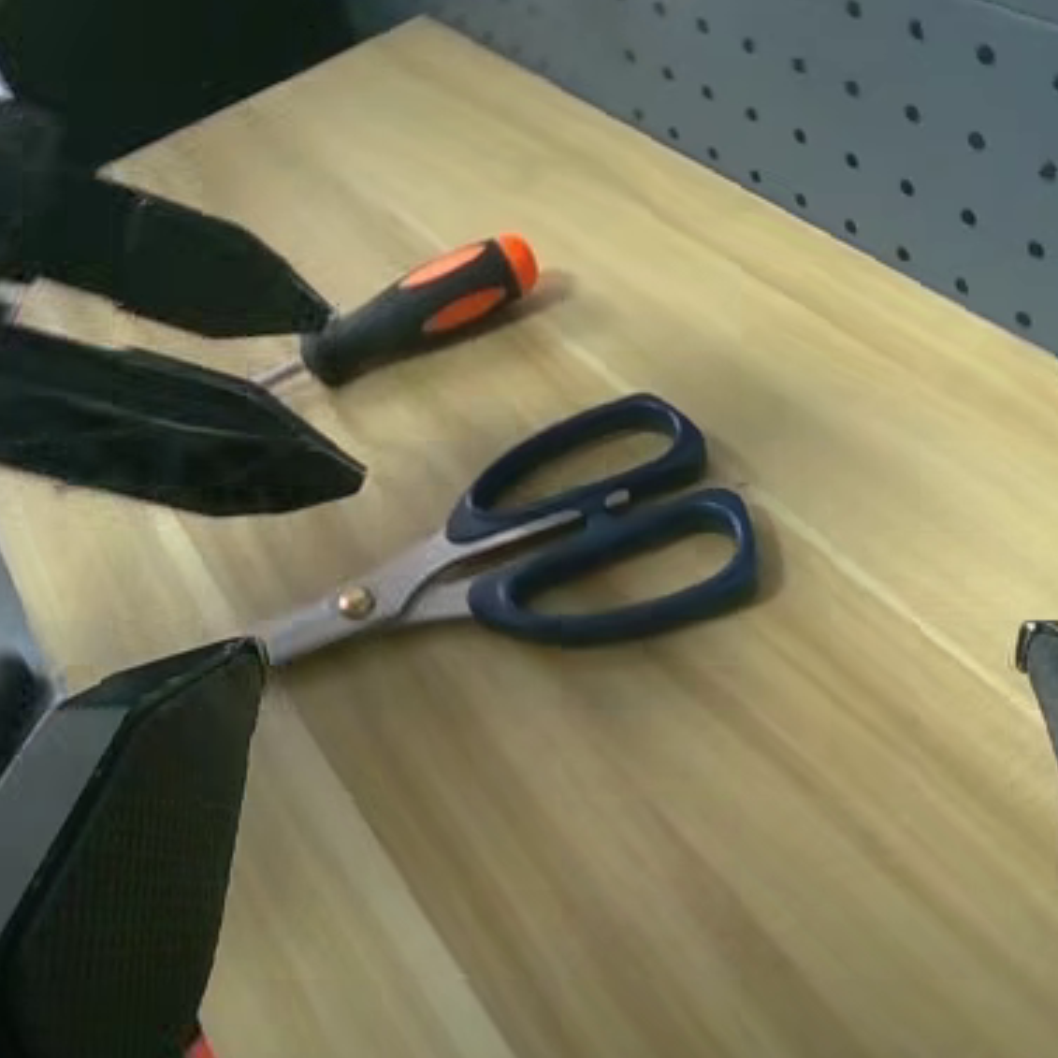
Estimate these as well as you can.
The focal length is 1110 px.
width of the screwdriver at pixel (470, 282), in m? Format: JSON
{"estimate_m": 0.024}

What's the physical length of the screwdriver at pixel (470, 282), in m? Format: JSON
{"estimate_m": 0.087}

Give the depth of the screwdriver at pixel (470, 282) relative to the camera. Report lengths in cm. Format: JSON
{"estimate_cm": 37.3}

